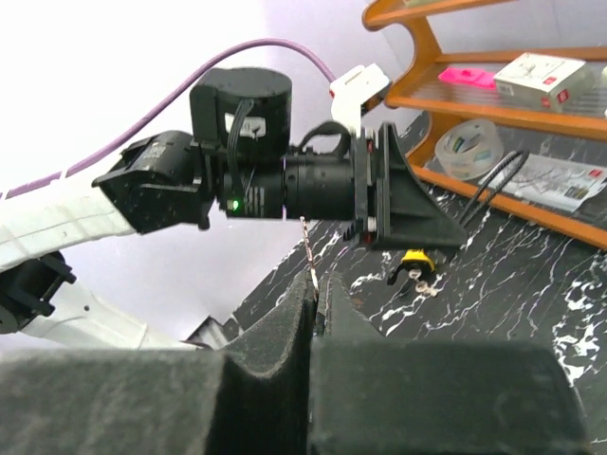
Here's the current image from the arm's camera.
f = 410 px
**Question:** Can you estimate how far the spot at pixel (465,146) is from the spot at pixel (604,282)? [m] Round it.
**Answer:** Around 0.36 m

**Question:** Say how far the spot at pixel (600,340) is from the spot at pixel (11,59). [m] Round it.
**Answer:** Around 0.90 m

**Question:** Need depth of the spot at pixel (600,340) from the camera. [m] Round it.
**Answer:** Around 0.40 m

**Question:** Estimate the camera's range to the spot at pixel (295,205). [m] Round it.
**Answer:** Around 0.34 m

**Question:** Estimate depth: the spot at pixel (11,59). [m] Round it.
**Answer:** Around 0.68 m

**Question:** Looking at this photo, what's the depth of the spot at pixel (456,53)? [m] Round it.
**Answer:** Around 0.72 m

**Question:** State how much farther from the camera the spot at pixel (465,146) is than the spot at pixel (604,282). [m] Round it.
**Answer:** Around 0.29 m

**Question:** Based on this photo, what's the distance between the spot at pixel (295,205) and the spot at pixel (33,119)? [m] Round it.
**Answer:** Around 0.59 m

